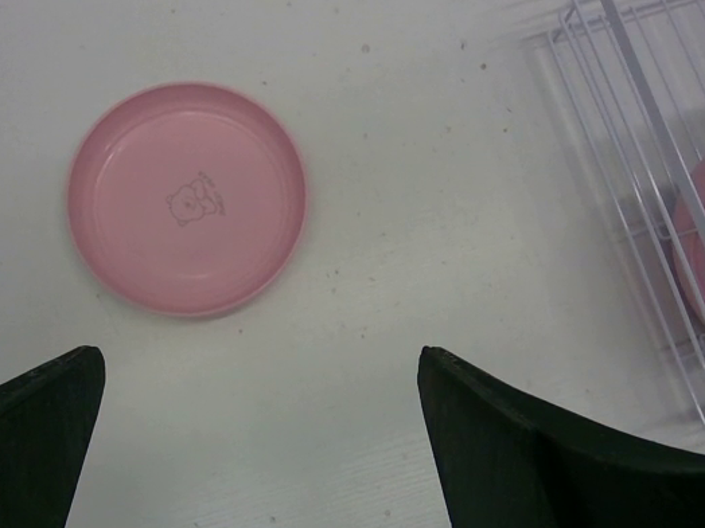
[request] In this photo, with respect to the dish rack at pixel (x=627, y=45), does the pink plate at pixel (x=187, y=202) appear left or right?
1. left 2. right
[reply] 1
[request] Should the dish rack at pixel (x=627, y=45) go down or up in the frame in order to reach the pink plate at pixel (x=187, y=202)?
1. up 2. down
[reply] 2
